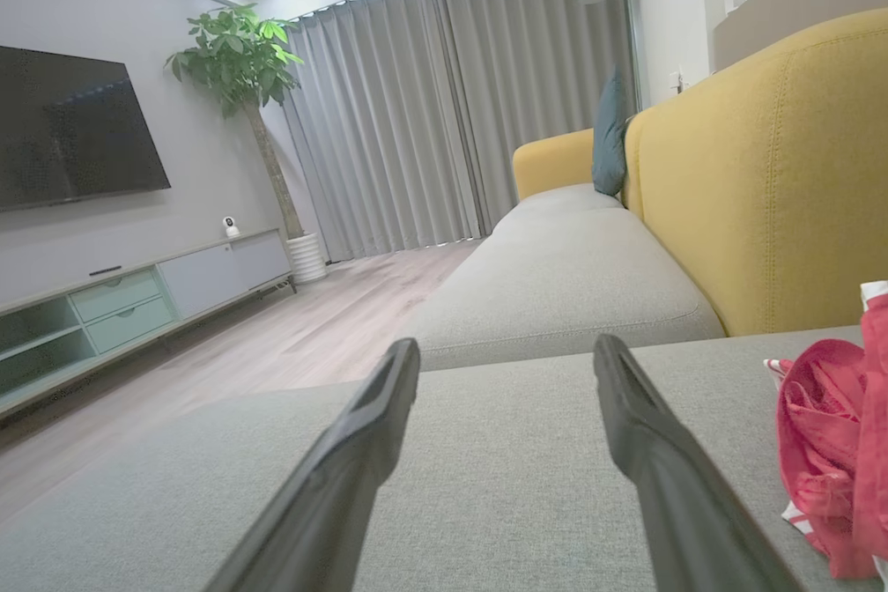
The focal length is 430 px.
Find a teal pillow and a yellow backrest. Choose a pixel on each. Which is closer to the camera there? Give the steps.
Teal pillow: pixel (608, 172), depth ≈ 181.6 cm
Yellow backrest: pixel (831, 169), depth ≈ 47.6 cm
Comparison: 47.6 < 181.6
Closer: yellow backrest
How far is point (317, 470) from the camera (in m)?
0.07
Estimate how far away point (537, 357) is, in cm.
67.1
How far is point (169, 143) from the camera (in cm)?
269.4
